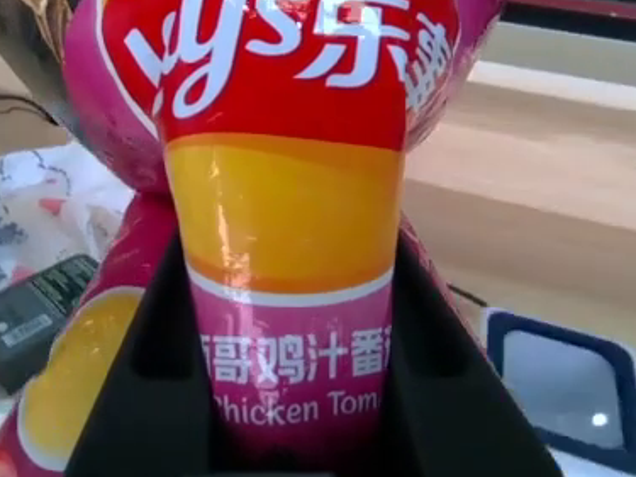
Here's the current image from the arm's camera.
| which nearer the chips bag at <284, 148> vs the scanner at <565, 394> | The chips bag |
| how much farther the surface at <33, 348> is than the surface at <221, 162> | 270 mm |
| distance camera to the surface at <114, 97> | 88 mm |
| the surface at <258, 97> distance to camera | 66 mm |
